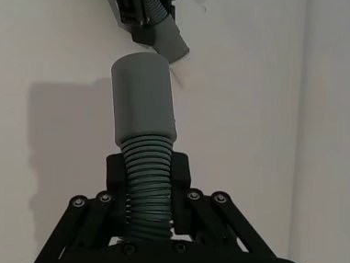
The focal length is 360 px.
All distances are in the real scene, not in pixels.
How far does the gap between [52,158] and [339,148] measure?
1.383 feet

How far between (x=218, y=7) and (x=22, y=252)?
33.6 cm

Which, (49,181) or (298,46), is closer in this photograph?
(49,181)

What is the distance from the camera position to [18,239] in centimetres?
20.2

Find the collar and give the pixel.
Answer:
(142,96)

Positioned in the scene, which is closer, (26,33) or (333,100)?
(26,33)

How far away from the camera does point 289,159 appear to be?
1.610 ft

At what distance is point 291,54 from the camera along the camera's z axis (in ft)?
1.721

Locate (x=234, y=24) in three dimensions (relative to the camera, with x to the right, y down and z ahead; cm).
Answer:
(6.9, -12.8, 43.8)

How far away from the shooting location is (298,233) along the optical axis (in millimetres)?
523

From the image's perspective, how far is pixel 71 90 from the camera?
0.249 metres

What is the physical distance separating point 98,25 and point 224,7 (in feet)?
0.683

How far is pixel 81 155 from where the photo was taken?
24.8cm

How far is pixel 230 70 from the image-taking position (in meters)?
0.419

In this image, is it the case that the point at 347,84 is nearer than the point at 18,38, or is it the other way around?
the point at 18,38

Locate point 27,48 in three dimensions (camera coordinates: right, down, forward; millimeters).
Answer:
(-98, -56, 230)

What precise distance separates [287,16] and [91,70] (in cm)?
37.5

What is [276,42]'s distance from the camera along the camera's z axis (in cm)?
50.1
